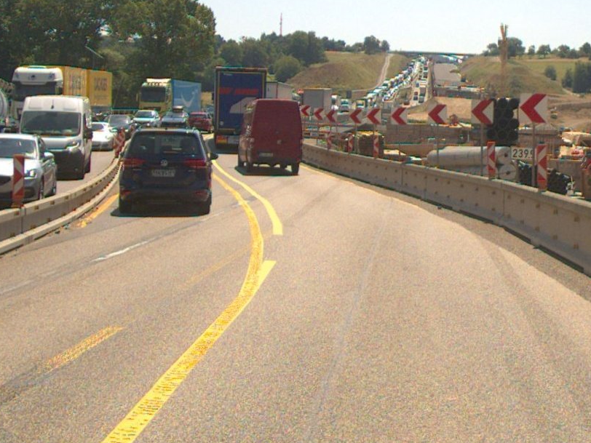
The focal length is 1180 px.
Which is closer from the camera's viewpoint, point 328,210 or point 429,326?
point 429,326

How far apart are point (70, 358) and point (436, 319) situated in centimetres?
336

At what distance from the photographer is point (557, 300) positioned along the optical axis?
38.3 feet

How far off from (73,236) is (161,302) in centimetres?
749

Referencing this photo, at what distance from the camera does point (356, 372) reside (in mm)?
8082

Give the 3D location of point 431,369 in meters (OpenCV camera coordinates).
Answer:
(0.94, 0.97, 8.14)

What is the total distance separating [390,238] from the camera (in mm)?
18547

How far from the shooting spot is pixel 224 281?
13.0 meters

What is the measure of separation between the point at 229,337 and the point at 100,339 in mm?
997

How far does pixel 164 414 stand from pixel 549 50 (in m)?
15.3

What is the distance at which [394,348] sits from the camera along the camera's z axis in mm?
8887

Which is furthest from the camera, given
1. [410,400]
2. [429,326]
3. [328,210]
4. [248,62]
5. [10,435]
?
[248,62]

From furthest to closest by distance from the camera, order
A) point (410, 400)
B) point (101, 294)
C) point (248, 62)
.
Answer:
1. point (248, 62)
2. point (101, 294)
3. point (410, 400)

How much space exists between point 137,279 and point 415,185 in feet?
62.5

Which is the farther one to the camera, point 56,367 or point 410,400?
point 56,367

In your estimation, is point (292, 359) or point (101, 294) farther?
point (101, 294)

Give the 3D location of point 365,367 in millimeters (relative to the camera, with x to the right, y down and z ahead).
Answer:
(484, 963, 8197)

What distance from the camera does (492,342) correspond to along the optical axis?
909cm

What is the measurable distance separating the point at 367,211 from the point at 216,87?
35087 mm

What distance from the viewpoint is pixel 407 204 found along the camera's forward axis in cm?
2814

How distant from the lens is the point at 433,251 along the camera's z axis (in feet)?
54.9

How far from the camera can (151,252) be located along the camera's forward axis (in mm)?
16266

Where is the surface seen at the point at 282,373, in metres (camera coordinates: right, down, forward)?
(-0.08, 0.97, 8.03)
